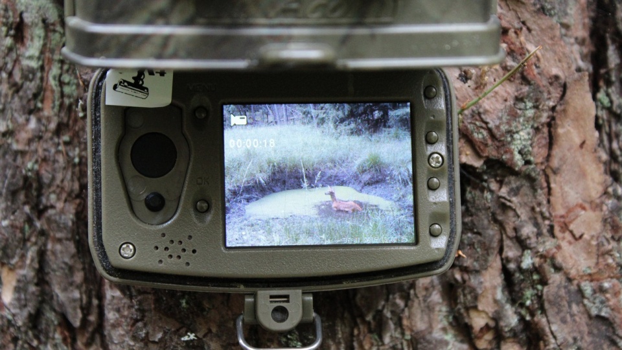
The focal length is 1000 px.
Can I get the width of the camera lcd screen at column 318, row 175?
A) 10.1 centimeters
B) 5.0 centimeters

B

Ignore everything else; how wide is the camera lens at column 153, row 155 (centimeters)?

1.2 centimeters

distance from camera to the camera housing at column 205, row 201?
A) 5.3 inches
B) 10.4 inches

B

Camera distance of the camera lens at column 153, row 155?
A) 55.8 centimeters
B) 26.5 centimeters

B

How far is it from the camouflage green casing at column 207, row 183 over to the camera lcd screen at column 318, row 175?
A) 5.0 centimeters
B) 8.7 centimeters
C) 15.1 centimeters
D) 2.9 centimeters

D

